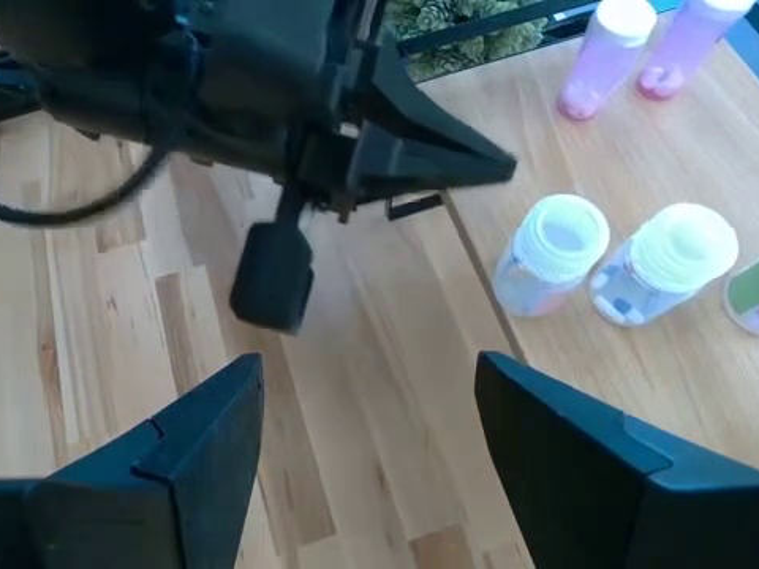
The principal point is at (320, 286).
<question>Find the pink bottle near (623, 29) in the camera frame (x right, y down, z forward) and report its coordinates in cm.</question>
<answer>(13.5, -11.8, 23.3)</answer>
